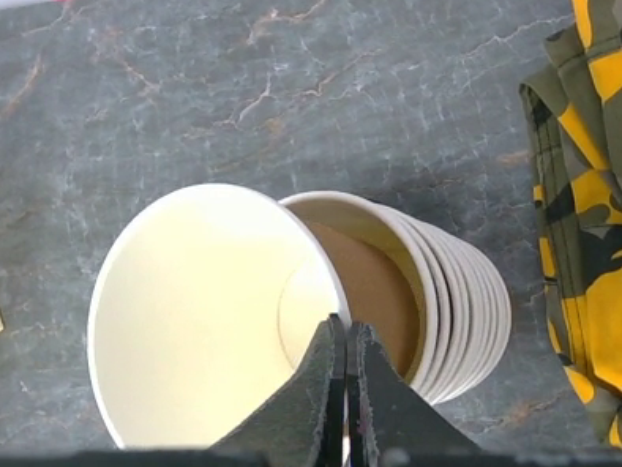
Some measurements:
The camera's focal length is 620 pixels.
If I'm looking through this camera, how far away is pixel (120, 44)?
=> 59.3 cm
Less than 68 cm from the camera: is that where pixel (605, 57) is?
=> yes
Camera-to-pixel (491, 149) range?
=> 41.6 cm
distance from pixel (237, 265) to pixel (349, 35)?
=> 31.9 cm
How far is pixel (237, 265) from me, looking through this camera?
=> 21.0 cm
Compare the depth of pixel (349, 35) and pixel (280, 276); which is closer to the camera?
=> pixel (280, 276)
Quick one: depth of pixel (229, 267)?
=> 20.8 cm
